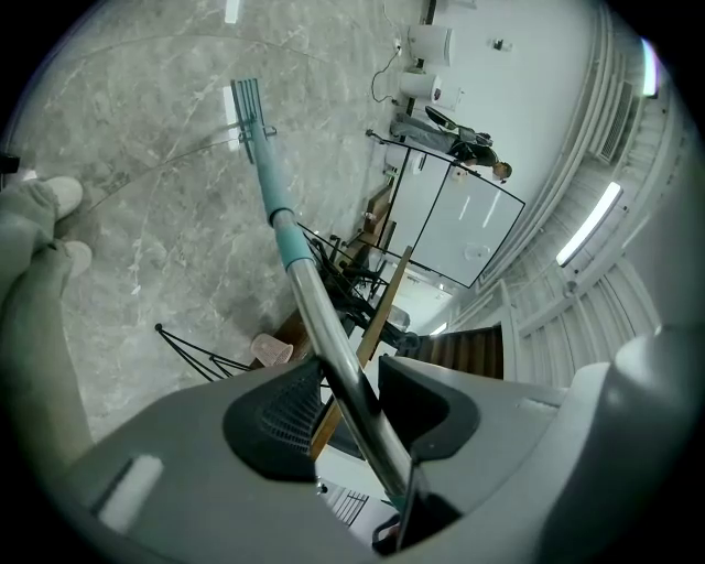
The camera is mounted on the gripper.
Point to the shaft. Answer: [331, 340]
